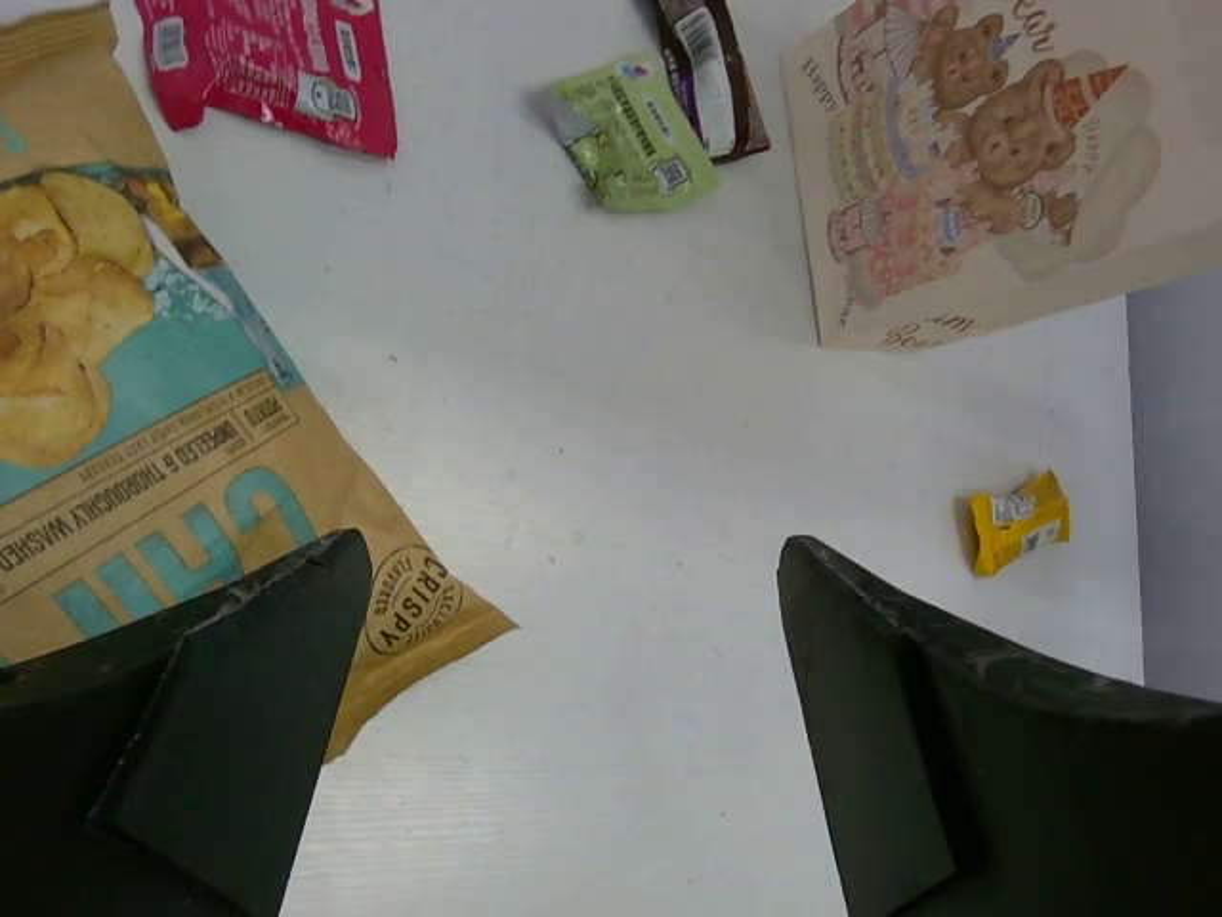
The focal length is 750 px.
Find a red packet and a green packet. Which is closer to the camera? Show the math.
Red packet: pixel (298, 65), depth ~ 31.9 cm
Green packet: pixel (634, 148), depth ~ 43.1 cm
Compare the depths: 31.9 < 43.1
Answer: red packet
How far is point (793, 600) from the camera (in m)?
0.139
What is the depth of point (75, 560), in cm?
20.3
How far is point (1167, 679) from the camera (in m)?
0.726
